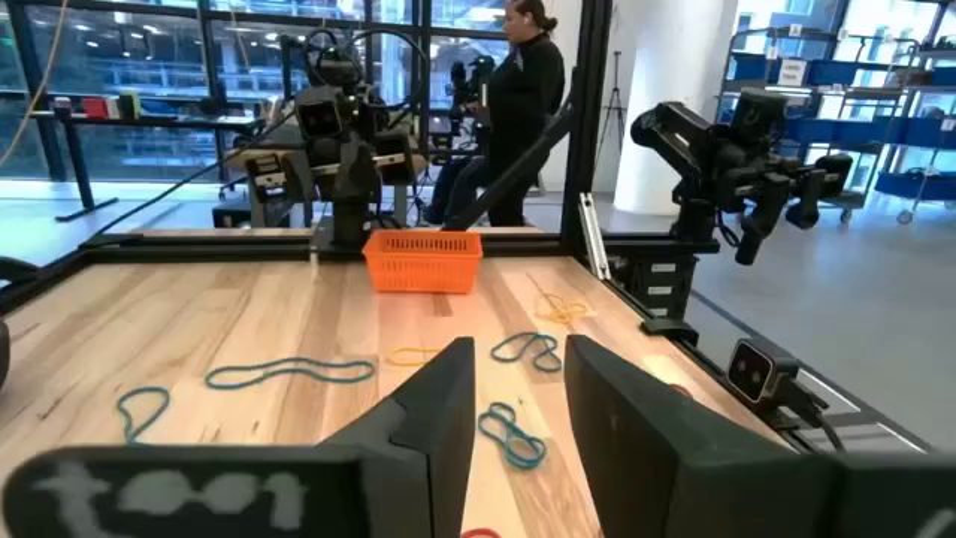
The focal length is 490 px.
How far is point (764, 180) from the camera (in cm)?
78.1
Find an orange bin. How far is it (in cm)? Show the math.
Pixel: (423, 262)
Opposite edges: (366, 260), (478, 263)
Size in pixels = √((478 - 366)² + (263 - 260)²) = 112 px
Physical size ≈ 14.3 cm
Depth = focal length × physical size / size in pixels = 490 × 14.3 / 112 = 62.6 cm
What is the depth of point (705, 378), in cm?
47.1
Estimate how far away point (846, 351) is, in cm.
238.4
